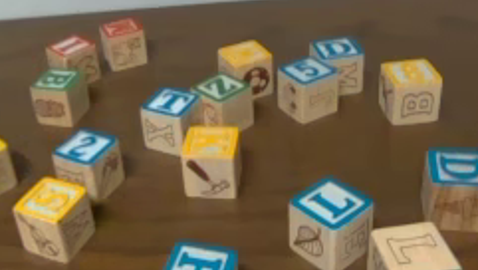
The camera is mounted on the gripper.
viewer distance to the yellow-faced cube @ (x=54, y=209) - 0.336 metres
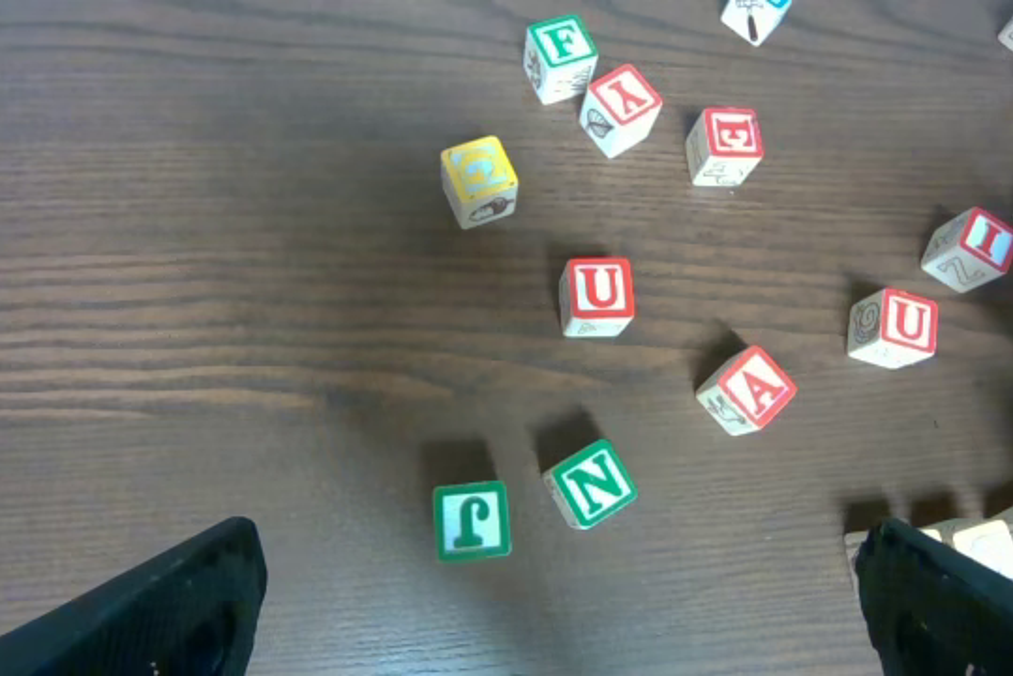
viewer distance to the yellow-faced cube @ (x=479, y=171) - 0.296 metres
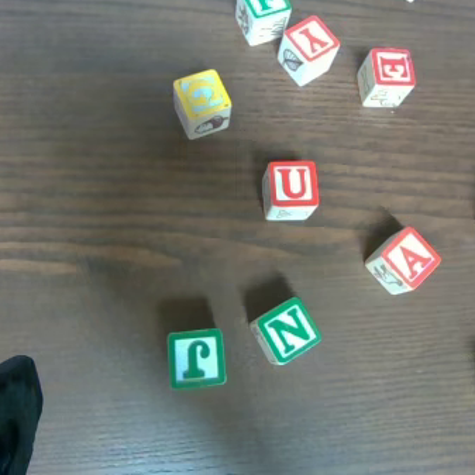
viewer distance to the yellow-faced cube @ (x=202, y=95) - 0.296 metres
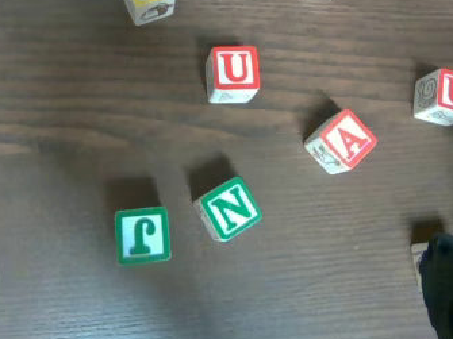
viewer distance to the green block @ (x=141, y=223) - 0.253 metres
